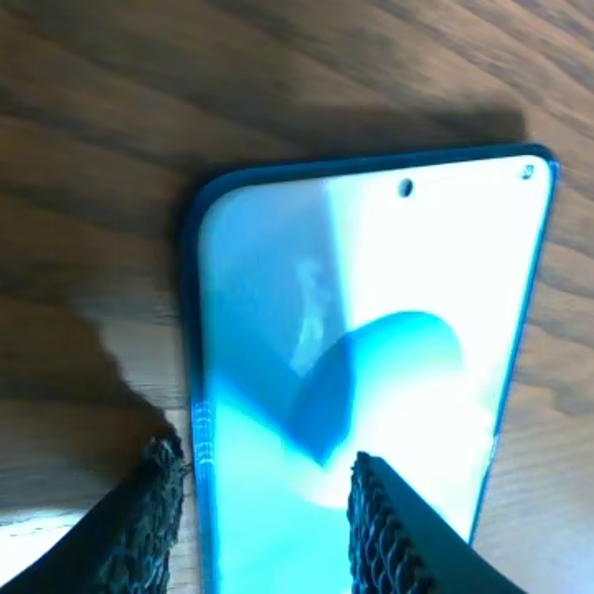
In the eye-in-hand camera, how far vertically is the phone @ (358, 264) from the gripper's approach line? up: 38 mm
Should the end effector go left or right so it's aligned with the phone? right
Along the approach axis, how far is the phone ahead of the jaws? 12 mm
